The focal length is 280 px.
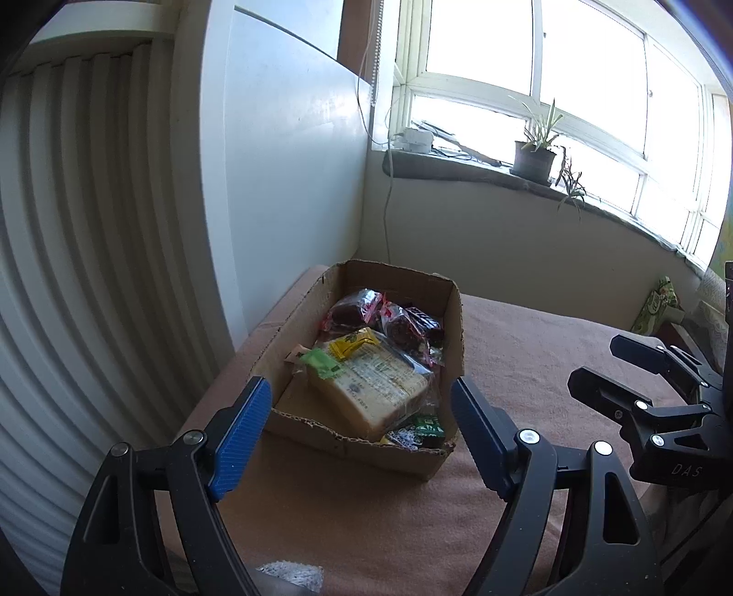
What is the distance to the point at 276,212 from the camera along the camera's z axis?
0.350m

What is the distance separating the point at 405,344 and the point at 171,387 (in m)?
0.358

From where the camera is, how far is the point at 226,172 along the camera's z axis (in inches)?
8.98

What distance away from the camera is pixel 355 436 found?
219mm

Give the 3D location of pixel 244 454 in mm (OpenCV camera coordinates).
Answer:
(-39, 50, 79)

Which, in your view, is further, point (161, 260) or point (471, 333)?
point (471, 333)

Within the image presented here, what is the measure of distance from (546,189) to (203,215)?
849 millimetres

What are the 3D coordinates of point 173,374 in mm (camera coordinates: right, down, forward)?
(-290, 107, 356)

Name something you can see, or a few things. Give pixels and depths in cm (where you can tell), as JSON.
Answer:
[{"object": "shallow cardboard box", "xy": [302, 316], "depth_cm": 30.2}, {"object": "crinkled clear wrapper", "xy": [290, 572]}, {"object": "potted plant", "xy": [533, 158], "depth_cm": 63.5}, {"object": "ribbed white panel", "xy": [82, 256]}, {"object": "large pale wrapped block", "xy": [371, 394], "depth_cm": 23.2}]

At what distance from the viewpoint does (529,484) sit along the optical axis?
51 millimetres

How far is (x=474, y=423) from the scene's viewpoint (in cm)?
8.5

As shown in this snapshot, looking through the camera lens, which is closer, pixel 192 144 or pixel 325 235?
pixel 192 144

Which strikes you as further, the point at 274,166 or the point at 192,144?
the point at 274,166

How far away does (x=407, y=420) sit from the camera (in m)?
0.229

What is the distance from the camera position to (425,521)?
0.551 feet

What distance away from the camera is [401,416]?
0.219m

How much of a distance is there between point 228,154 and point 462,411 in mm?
279

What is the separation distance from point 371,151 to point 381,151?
0.031 metres
